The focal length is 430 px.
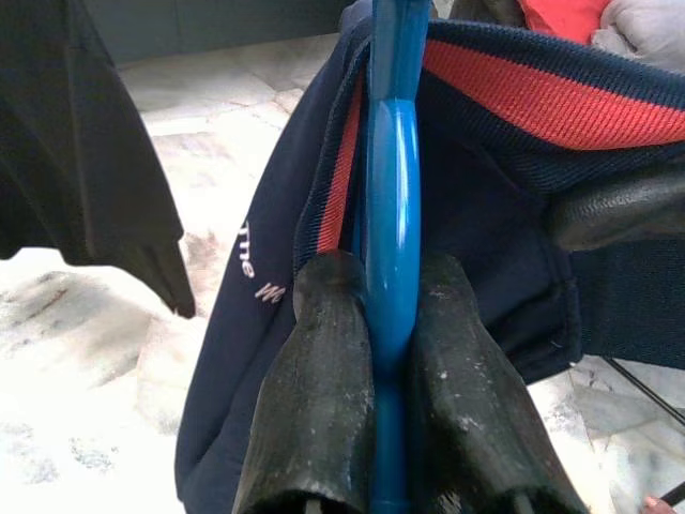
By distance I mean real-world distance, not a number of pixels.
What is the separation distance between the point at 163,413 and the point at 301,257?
31.15 inches

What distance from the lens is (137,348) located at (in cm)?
85.5

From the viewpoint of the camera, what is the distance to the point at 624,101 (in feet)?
0.330

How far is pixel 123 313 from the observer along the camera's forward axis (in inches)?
35.19

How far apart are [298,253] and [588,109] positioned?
0.278 ft

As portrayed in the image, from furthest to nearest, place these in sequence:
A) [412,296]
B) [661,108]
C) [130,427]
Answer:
[130,427]
[661,108]
[412,296]

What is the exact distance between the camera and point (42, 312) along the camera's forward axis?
870 millimetres

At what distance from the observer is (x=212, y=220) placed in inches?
42.13

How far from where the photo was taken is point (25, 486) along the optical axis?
698 mm

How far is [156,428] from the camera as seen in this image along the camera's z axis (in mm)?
777

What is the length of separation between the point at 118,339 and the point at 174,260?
30.1 centimetres

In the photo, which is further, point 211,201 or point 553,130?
point 211,201

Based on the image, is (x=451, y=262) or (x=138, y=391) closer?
(x=451, y=262)

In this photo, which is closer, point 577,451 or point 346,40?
point 346,40

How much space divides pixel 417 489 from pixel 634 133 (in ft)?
0.322

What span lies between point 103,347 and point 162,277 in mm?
255

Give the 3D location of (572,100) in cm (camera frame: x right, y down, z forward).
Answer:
(5.6, -3.9, 10.4)

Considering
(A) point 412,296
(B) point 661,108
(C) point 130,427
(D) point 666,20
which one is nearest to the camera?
(A) point 412,296

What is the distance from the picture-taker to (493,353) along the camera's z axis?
6.4 cm

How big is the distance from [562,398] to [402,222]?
3.558 ft

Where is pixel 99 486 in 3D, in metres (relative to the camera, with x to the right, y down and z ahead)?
(-0.406, 0.379, 0.714)

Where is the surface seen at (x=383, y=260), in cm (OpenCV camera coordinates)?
(0.7, 0.0, 6.9)

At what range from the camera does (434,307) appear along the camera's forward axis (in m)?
0.071
